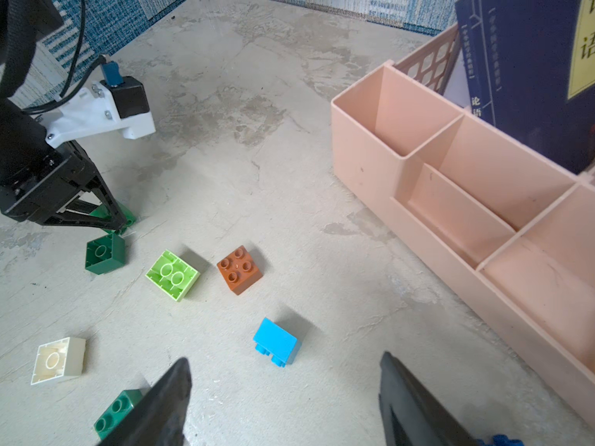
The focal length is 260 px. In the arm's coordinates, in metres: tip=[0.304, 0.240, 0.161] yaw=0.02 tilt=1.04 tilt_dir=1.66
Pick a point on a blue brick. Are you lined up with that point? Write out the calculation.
Blue brick: pixel (275, 342)
Spot straight below the gripper: (307, 396)
Gap right in the picture ≈ -0.021 m
Gap up in the picture ≈ 0.032 m
Picture right, in the arm's axes = (cos(yaw), sin(yaw)) = (cos(0.02), sin(0.02)) = (1.000, 0.020)
Picture up, in the arm's axes = (-sin(yaw), cos(yaw)) = (-0.020, 1.000)
Move = gap right × picture right + gap up × picture up = -0.021 × (1.000, 0.020) + 0.032 × (-0.020, 1.000) = (-0.022, 0.032) m
Target = tip + move = (0.304, 0.240) + (-0.022, 0.032) = (0.282, 0.272) m
Distance to move = √((-0.022)² + 0.032²) = 0.039 m
Lined up (within 0.02 m)? 0.039 ≥ 0.02, so no
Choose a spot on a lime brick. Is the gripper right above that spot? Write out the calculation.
Lime brick: pixel (172, 274)
Spot straight below the gripper: (307, 396)
Gap right in the picture ≈ -0.128 m
Gap up in the picture ≈ 0.096 m
Picture right, in the arm's axes = (cos(yaw), sin(yaw)) = (cos(0.02), sin(0.02)) = (1.000, 0.020)
Picture up, in the arm's axes = (-sin(yaw), cos(yaw)) = (-0.020, 1.000)
Move = gap right × picture right + gap up × picture up = -0.128 × (1.000, 0.020) + 0.096 × (-0.020, 1.000) = (-0.130, 0.093) m
Target = tip + move = (0.304, 0.240) + (-0.130, 0.093) = (0.174, 0.333) m
Distance to move = √((-0.130)² + 0.093²) = 0.160 m
Lined up (within 0.02 m)? 0.160 ≥ 0.02, so no
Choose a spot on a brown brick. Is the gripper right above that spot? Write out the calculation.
Brown brick: pixel (238, 269)
Spot straight below the gripper: (307, 396)
Gap right in the picture ≈ -0.060 m
Gap up in the picture ≈ 0.097 m
Picture right, in the arm's axes = (cos(yaw), sin(yaw)) = (cos(0.02), sin(0.02)) = (1.000, 0.020)
Picture up, in the arm's axes = (-sin(yaw), cos(yaw)) = (-0.020, 1.000)
Move = gap right × picture right + gap up × picture up = -0.060 × (1.000, 0.020) + 0.097 × (-0.020, 1.000) = (-0.062, 0.096) m
Target = tip + move = (0.304, 0.240) + (-0.062, 0.096) = (0.242, 0.336) m
Distance to move = √((-0.062)² + 0.096²) = 0.114 m
Lined up (within 0.02 m)? 0.114 ≥ 0.02, so no
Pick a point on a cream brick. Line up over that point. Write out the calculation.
Cream brick: pixel (57, 360)
Spot straight below the gripper: (307, 396)
Gap right in the picture ≈ -0.234 m
Gap up in the picture ≈ 0.026 m
Picture right, in the arm's axes = (cos(yaw), sin(yaw)) = (cos(0.02), sin(0.02)) = (1.000, 0.020)
Picture up, in the arm's axes = (-sin(yaw), cos(yaw)) = (-0.020, 1.000)
Move = gap right × picture right + gap up × picture up = -0.234 × (1.000, 0.020) + 0.026 × (-0.020, 1.000) = (-0.235, 0.021) m
Target = tip + move = (0.304, 0.240) + (-0.235, 0.021) = (0.069, 0.261) m
Distance to move = √((-0.235)² + 0.021²) = 0.236 m
Lined up before the move (within 0.02 m)? 0.236 ≥ 0.02, so no
